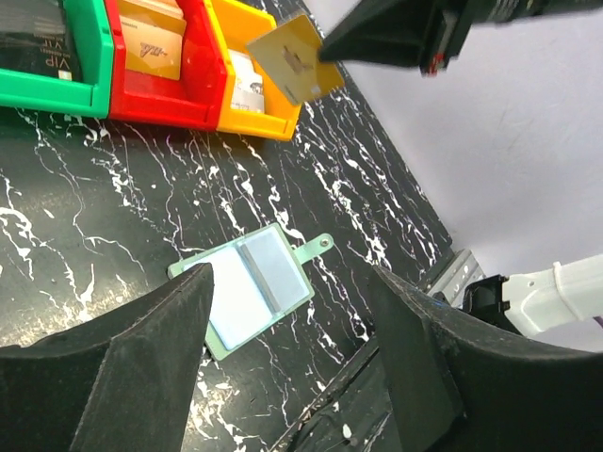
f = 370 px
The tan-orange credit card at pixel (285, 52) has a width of 1.8 in.
